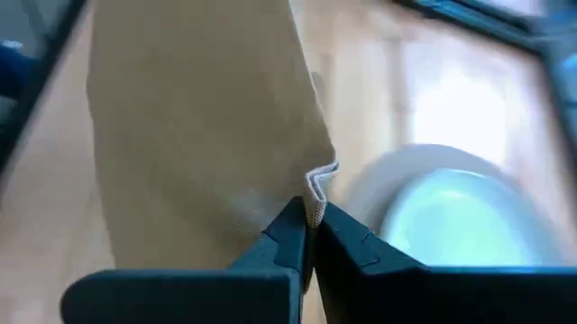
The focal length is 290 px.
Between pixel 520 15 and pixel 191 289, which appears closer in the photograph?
pixel 191 289

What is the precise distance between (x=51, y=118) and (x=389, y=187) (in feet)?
1.196

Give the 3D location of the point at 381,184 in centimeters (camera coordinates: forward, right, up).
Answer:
(36.0, 11.5, -2.6)

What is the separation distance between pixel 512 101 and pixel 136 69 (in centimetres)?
58.9

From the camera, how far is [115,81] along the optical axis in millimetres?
142

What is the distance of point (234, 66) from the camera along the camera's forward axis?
0.146 metres

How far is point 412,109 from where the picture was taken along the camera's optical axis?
1.379ft

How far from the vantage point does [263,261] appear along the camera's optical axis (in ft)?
0.202

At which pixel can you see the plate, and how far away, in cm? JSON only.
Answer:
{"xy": [451, 216], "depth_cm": 36.8}

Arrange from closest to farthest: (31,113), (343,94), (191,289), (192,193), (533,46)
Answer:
(191,289) < (192,193) < (31,113) < (343,94) < (533,46)

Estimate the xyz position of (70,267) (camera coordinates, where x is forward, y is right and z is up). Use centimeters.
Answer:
(23.9, -17.9, -8.7)

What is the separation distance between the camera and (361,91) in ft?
1.319

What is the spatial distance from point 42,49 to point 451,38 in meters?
0.583

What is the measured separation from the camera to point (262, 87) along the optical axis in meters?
0.146

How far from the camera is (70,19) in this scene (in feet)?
1.019

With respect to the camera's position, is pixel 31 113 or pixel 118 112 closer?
pixel 118 112

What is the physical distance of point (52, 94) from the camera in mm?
281

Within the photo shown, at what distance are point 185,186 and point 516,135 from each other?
0.540 metres
